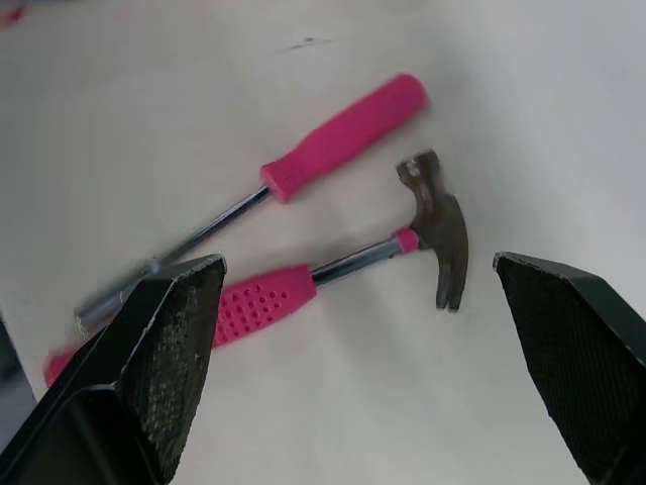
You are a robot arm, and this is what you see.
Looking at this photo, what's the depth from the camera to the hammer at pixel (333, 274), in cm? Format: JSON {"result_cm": 17.4}
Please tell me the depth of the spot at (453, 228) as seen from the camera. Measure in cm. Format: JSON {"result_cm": 18.6}
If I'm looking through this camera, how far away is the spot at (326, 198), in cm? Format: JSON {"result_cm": 18.0}
